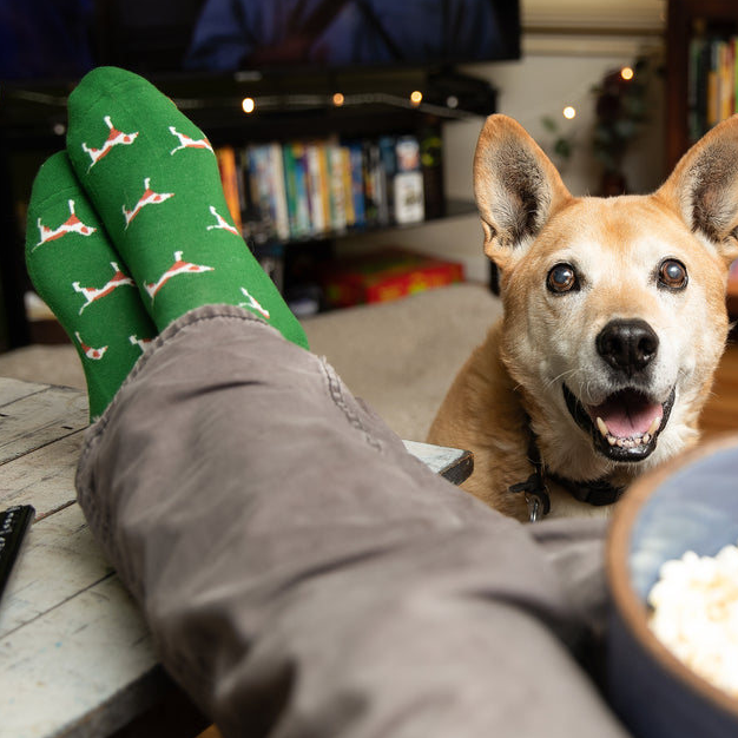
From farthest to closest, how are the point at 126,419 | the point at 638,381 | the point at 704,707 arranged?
the point at 638,381
the point at 126,419
the point at 704,707

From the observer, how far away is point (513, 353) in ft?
4.12

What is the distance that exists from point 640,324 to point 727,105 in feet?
6.93

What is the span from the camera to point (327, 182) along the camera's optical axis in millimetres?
3200

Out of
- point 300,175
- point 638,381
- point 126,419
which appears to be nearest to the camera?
point 126,419

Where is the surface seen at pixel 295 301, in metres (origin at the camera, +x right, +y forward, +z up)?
(-0.26, 3.35, 0.24)

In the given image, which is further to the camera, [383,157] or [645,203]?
[383,157]

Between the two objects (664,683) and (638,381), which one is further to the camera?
(638,381)

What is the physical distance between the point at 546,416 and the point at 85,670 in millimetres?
746

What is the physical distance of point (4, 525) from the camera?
0.80 metres

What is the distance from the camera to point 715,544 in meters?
0.59

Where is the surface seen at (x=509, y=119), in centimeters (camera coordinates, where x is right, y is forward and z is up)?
(18, 125, 32)

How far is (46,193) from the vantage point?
1.15 metres

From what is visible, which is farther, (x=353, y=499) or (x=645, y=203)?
(x=645, y=203)

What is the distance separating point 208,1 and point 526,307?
1.96m

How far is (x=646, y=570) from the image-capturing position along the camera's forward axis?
537 millimetres

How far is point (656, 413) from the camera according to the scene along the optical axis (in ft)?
3.86

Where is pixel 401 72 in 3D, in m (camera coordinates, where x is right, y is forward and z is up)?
(0.13, 3.75, 1.16)

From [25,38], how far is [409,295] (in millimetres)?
1509

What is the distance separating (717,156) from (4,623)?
101 centimetres

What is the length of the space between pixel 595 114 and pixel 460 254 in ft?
2.60

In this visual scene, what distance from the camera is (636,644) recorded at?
0.43 m

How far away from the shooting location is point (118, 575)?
73cm
